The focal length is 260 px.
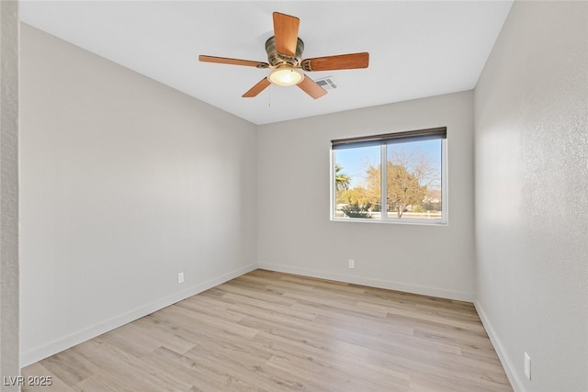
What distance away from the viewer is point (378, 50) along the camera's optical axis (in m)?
2.21

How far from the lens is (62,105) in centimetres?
208

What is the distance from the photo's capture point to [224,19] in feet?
6.08

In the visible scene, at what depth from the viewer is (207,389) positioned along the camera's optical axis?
1.69 m

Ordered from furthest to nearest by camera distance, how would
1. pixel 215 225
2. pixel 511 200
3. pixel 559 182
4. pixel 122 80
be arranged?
pixel 215 225 → pixel 122 80 → pixel 511 200 → pixel 559 182

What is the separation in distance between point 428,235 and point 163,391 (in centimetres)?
304

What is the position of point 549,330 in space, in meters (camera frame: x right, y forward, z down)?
(1.24, 1.25, 0.65)

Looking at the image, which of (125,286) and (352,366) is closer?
(352,366)

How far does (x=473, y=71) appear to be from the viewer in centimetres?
254

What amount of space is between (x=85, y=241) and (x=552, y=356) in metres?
3.20

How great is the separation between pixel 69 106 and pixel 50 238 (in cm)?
108

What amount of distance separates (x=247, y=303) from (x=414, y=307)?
1881mm

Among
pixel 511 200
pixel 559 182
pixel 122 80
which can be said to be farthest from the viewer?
pixel 122 80

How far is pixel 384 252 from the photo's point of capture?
3422mm

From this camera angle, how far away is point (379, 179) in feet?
11.8

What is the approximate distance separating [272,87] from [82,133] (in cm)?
186

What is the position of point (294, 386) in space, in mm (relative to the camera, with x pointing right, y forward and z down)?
(3, 1711, 1270)

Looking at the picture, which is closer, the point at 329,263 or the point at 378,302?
the point at 378,302

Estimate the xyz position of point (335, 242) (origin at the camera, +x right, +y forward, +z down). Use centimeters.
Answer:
(61, 374, 68)

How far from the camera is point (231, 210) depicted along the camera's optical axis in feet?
12.6

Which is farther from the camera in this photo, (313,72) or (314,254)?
(314,254)

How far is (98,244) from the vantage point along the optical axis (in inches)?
90.5

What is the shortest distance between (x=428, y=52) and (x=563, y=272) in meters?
1.93
